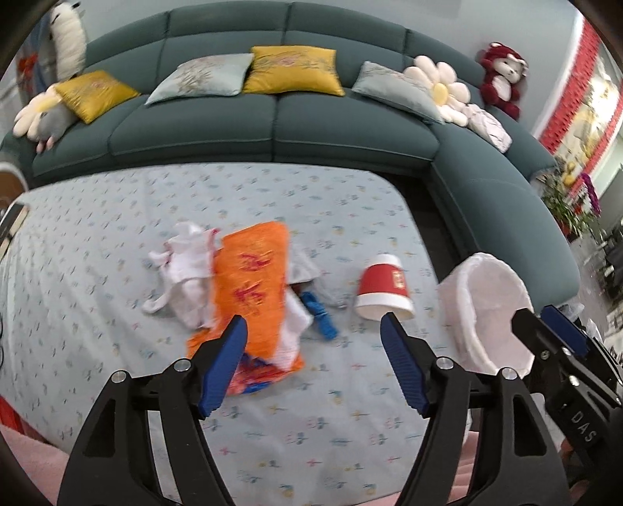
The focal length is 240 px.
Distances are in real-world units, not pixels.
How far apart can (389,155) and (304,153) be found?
34.3 centimetres

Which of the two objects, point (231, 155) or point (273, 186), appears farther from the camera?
point (231, 155)

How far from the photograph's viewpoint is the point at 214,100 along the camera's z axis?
731 mm

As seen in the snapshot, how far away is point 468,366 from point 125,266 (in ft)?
1.776

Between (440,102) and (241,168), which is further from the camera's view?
(440,102)

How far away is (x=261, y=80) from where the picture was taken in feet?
2.619

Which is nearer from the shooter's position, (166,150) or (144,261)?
(144,261)

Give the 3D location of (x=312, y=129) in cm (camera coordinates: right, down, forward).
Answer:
(-0.1, -44.0, 77.4)

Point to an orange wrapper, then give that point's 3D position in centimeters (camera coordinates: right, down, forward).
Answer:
[251,290], at (-6.0, 3.7, 23.1)

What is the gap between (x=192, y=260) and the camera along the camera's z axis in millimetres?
259

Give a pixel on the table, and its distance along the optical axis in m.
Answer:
[117, 218], 0.331 m

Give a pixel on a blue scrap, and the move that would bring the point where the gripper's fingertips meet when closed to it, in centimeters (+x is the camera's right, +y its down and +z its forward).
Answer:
(320, 315), offset (1.0, 4.1, 15.2)

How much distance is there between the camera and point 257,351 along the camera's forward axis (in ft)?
0.723

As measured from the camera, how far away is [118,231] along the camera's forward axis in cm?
31.7

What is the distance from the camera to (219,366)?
7.9cm

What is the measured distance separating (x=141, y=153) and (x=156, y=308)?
0.770 meters

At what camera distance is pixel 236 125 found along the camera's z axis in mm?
727

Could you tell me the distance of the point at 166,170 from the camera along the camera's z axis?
421mm

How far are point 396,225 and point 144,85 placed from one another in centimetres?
147.9

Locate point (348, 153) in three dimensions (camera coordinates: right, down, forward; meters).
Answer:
(0.138, -0.381, 0.852)
